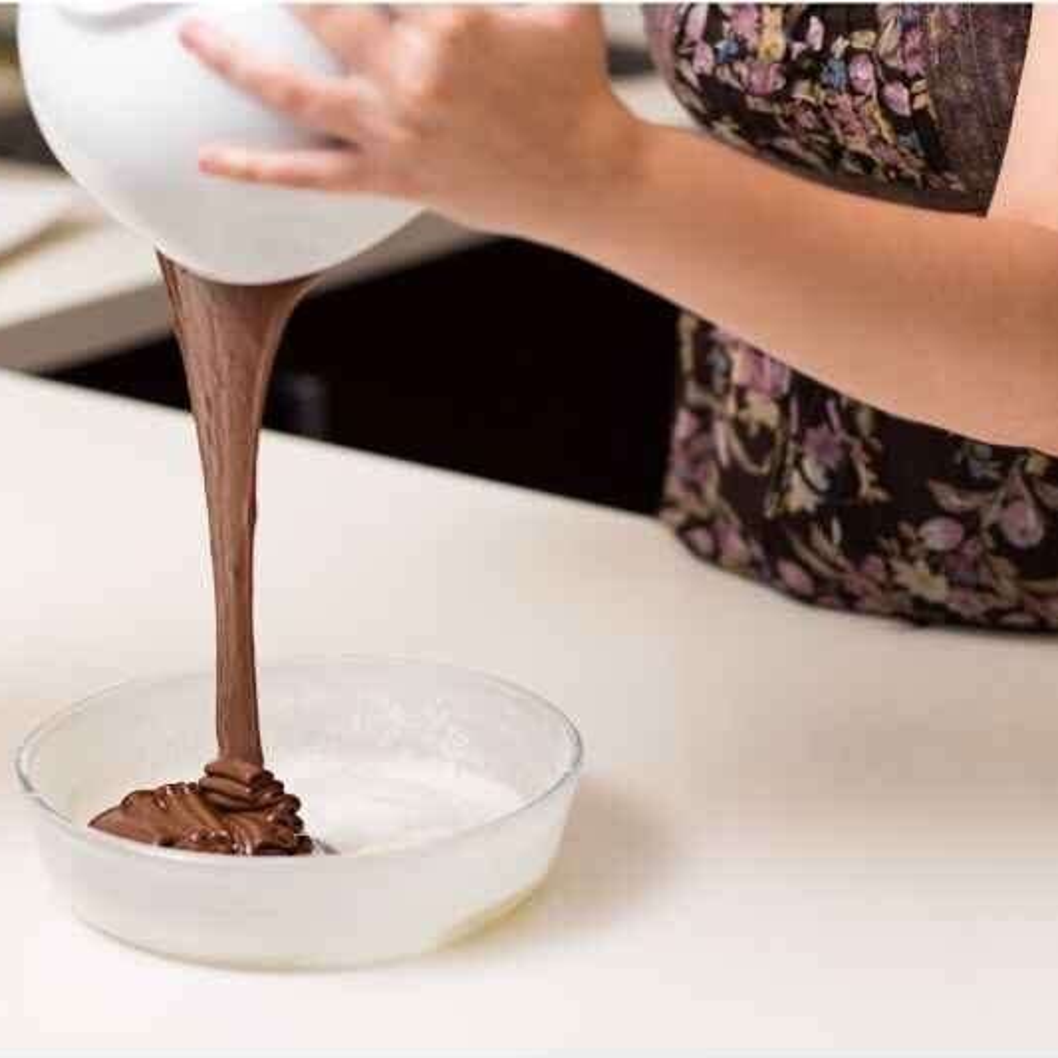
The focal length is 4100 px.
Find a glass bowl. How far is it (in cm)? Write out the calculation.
Location: (362, 785)
Opposite edges: (36, 828), (572, 796)
Span in the image = √((572 − 36)² + (828 − 796)²) = 537 px
Actual span ≈ 21.0 cm
Distance = focal length × actual span / span in the image = 4100 × 21.0 / 537 = 160.3 cm
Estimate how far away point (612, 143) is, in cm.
143.6
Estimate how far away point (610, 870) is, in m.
1.609
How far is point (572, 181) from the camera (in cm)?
143.0
